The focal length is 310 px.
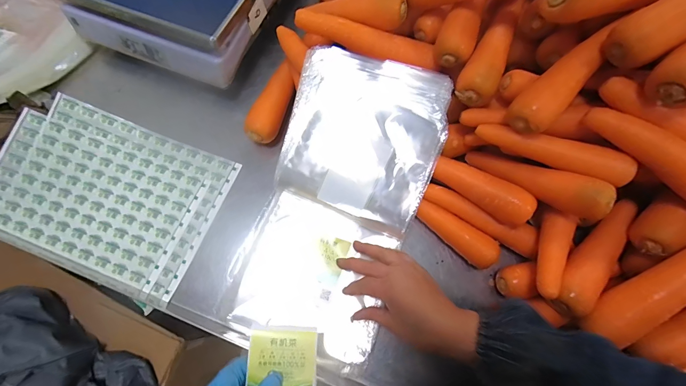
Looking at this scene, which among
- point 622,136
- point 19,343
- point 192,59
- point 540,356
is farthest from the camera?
point 19,343

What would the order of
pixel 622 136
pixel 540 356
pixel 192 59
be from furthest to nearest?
pixel 192 59 → pixel 622 136 → pixel 540 356

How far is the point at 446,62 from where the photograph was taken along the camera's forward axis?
399 millimetres

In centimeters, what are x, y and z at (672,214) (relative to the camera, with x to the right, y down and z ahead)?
(37.4, 2.4, 35.1)

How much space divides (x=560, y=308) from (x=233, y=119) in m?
0.518

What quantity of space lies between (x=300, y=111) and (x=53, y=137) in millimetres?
371

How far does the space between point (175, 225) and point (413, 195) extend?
330 millimetres

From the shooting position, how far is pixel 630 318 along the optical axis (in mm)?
327

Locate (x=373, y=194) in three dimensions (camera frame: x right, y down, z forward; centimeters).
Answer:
(3.8, 0.2, 39.2)

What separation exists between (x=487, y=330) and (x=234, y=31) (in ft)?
1.641

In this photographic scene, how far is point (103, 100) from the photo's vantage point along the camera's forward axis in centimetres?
51.8

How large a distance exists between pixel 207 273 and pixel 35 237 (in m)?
0.245

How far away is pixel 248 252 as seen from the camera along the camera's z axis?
1.352 ft

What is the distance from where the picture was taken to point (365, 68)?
391 mm

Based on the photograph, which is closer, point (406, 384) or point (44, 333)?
point (406, 384)

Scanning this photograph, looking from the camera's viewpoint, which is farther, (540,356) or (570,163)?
(570,163)

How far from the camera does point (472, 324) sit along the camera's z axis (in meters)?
0.316

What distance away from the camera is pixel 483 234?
1.312ft

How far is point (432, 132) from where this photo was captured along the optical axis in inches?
15.20

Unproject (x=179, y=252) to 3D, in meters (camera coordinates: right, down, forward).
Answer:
(-0.224, 0.082, 0.424)

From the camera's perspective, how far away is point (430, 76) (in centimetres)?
38.0

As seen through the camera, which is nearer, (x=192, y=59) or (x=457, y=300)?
(x=457, y=300)

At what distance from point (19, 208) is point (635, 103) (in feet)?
2.557
